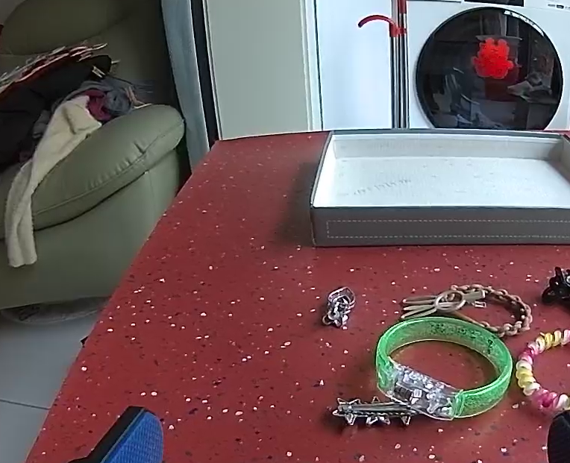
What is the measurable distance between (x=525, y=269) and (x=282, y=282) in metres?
0.184

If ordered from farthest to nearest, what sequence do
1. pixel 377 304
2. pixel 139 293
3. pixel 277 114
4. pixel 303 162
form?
pixel 277 114 > pixel 303 162 > pixel 139 293 > pixel 377 304

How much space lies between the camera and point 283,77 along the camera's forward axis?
1.173m

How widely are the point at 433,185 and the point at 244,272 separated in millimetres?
217

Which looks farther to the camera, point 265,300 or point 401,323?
point 265,300

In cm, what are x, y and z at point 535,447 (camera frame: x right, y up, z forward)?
(12.0, -10.4, 18.1)

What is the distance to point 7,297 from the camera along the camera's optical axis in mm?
1130

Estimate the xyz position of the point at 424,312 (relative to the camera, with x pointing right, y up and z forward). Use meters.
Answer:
(0.088, -0.051, 0.279)

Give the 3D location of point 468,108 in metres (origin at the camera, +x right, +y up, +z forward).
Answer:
(0.583, 0.413, 1.377)

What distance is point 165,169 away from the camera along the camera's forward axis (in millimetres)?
1182

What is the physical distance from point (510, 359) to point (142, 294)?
0.269 m

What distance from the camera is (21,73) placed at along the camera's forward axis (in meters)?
1.105

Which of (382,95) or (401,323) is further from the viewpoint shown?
(382,95)

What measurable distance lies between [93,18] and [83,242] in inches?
35.18

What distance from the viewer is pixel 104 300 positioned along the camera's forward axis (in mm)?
1218

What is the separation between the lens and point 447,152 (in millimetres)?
517

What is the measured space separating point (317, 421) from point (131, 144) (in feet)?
3.000

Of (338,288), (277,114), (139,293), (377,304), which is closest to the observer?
(377,304)

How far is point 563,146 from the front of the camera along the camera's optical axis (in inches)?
18.97

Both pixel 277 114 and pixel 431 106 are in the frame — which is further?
pixel 431 106

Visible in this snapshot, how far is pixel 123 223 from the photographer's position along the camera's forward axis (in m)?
1.059

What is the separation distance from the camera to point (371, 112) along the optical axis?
149.5 centimetres

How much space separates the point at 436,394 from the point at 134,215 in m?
0.977
